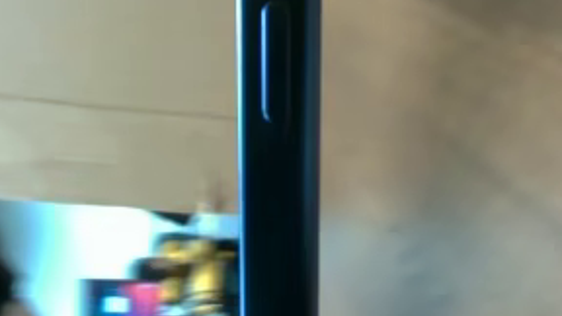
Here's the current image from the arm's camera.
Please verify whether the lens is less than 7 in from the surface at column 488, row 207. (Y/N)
N.
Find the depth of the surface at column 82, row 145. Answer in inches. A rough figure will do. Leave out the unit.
35
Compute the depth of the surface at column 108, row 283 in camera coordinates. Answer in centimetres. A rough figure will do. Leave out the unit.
303
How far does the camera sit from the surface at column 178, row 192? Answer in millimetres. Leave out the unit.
939
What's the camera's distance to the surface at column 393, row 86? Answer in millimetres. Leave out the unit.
493
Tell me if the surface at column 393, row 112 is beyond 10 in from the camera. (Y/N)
Y.
